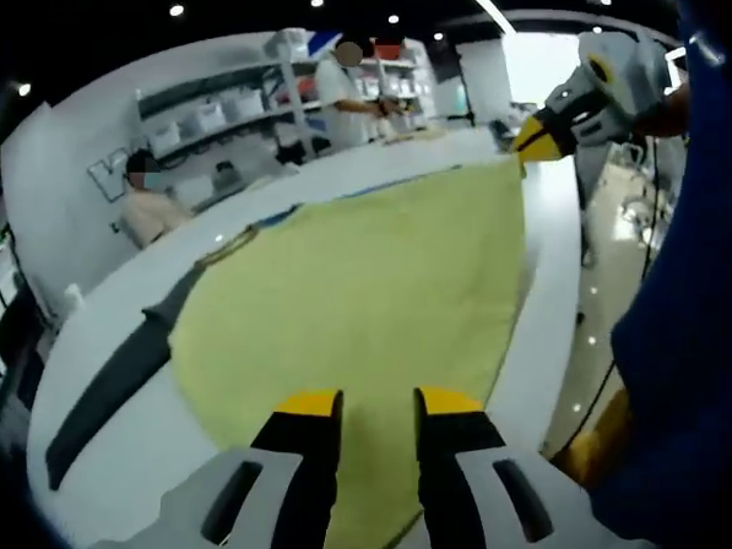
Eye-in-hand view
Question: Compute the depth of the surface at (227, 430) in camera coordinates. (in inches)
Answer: 5.2

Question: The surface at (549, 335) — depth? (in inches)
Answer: 5.5

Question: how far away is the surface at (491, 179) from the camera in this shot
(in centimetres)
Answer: 24.4

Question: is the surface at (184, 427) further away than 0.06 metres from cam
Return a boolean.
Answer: True

